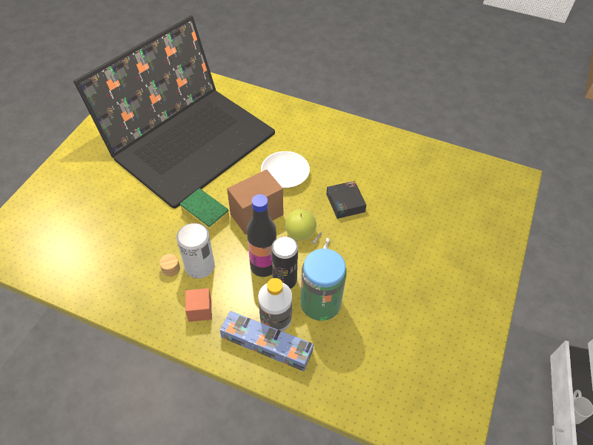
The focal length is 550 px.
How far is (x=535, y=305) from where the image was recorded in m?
2.207

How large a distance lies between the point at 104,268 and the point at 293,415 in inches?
39.79

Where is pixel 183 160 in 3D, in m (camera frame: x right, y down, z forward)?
(-0.286, -0.156, 1.389)

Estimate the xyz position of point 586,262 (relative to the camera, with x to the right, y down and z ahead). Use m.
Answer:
(1.232, 0.168, 2.333)

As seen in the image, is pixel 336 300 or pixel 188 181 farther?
pixel 188 181

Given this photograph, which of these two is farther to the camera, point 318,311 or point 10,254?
point 10,254

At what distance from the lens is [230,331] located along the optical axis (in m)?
1.086

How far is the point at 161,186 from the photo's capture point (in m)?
1.337

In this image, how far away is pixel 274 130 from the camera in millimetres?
1459

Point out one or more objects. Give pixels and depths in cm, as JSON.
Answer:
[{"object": "laptop", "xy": [169, 115], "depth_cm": 146.7}, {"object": "can", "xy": [285, 260], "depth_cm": 108.7}, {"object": "box", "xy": [247, 191], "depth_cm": 122.0}, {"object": "bowl", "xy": [287, 168], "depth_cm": 138.9}]

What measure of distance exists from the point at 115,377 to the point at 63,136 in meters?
1.324

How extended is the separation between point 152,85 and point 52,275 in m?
0.529

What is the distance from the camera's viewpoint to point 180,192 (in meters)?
1.327

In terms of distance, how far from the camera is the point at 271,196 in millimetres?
1222

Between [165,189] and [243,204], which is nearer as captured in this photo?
[243,204]

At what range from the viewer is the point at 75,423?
6.240 ft

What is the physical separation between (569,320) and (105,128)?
1857 millimetres

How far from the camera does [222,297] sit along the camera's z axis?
1173 millimetres
